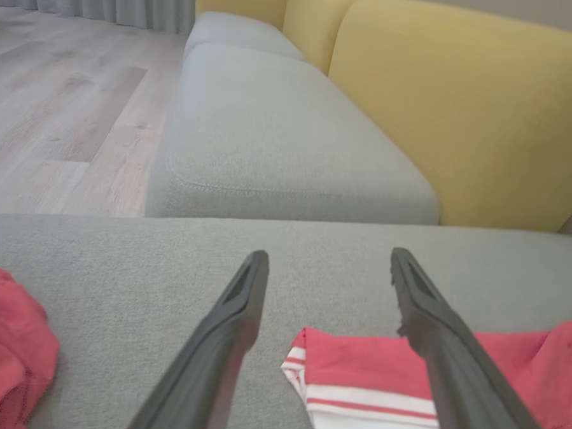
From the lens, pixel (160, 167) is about 55.8 cm away.
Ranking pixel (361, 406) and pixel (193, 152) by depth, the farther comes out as pixel (193, 152).
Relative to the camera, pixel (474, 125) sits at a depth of 60.2 cm.
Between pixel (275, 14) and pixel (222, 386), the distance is 276.4 cm.
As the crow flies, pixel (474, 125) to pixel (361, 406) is 61.6 cm.
